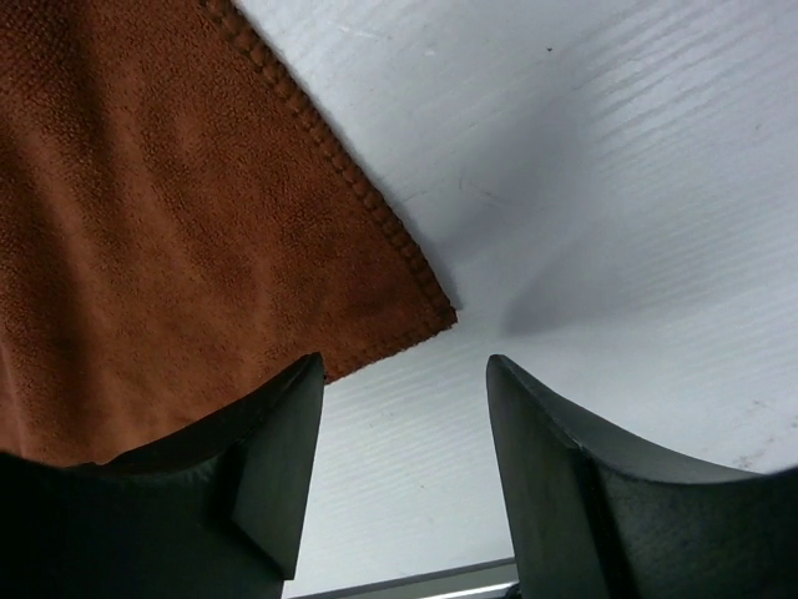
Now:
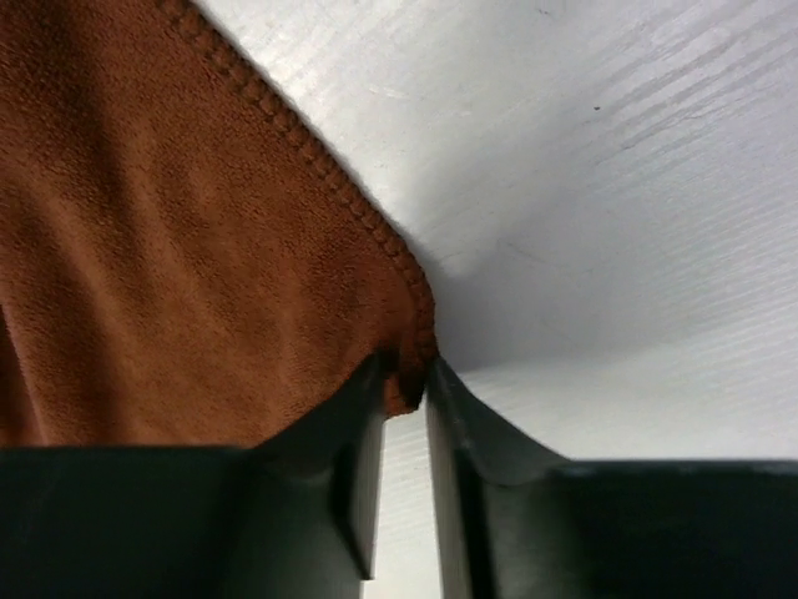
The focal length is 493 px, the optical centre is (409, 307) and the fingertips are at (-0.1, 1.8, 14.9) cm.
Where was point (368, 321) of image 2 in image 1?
[344, 273]
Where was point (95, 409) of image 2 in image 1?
[65, 358]
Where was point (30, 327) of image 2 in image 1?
[4, 266]
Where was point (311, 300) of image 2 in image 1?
[290, 246]
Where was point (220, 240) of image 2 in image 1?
[201, 186]
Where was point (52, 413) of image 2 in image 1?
[22, 358]
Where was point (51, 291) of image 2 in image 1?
[26, 230]
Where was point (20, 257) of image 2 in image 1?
out of view
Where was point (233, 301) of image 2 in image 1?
[211, 248]
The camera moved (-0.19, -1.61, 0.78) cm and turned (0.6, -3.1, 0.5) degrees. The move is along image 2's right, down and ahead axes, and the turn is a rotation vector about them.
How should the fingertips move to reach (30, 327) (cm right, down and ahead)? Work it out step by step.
Same point in image 1: (4, 266)
Lens distortion: small
With the camera's turn undone = (4, 266) rotated by (-0.6, 3.1, -0.5) degrees = (47, 276)
Shift in y = 276 - 327 = -51 px
Pixels from centre = 276 - 307 = -31 px
Depth = (focal length × move down - pixels from centre × move ahead) / shift = (493 × (-1.61) - (-31) × 0.78) / (-51) = (-793.73 - (-24.18)) / (-51) = -769.55 / (-51) = 15.1 cm
Right of the camera ≈ -11.8 cm
Down from the camera ≈ 0.6 cm
From the fingertips = (right, down, depth) - fingertips = (-11.8, 0.6, 15.1) - (-0.1, 1.8, 14.9) = (-11.7, -1.2, 0.2) cm
Between the fingers? no
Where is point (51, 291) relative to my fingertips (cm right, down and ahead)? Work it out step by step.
Same point in image 1: (26, 230)
Lens distortion: small
With the camera's turn undone = (26, 230) rotated by (-0.6, 3.1, -0.5) degrees = (67, 241)
Shift in y = 241 - 291 = -50 px
Pixels from centre = 241 - 307 = -66 px
Depth = (focal length × move down - pixels from centre × move ahead) / shift = (493 × (-1.61) - (-66) × 0.78) / (-50) = (-793.73 - (-51.48)) / (-50) = -742.25 / (-50) = 14.8 cm
Right of the camera ≈ -10.9 cm
Down from the camera ≈ -0.5 cm
From the fingertips = (right, down, depth) - fingertips = (-10.9, -0.5, 14.8) - (-0.1, 1.8, 14.9) = (-10.8, -2.3, -0.1) cm
Between the fingers? no
